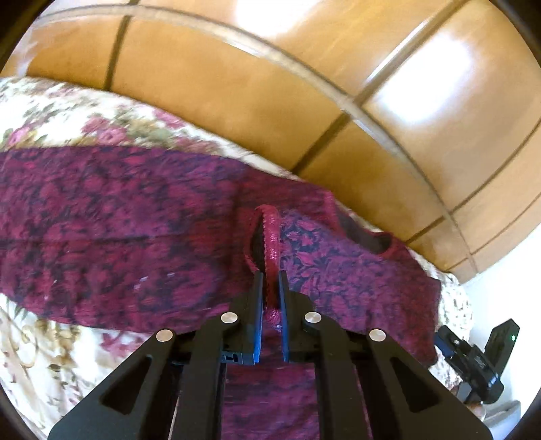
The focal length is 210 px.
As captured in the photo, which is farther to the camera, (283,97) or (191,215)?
(283,97)

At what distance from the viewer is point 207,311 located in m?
0.132

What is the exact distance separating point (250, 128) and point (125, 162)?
224 mm

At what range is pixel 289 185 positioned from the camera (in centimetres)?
24.9

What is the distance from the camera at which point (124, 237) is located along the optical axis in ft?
0.396

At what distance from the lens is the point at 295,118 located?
30.2 centimetres

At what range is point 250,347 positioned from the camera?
65 mm

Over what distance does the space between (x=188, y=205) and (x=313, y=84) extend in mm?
254

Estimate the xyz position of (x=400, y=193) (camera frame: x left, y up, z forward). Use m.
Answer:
(-0.288, 0.073, 0.396)

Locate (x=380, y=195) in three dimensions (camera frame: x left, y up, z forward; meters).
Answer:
(-0.239, 0.066, 0.407)

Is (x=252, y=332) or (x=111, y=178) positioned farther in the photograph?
(x=111, y=178)

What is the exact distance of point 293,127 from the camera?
1.033 ft

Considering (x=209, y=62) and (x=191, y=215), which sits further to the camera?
(x=209, y=62)

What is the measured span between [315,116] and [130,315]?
0.343 meters

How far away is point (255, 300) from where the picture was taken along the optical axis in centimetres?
9.1

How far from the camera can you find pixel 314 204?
0.822 ft

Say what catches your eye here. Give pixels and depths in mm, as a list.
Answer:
- sweater (135, 237): 125 mm

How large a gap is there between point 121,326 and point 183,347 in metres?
0.073
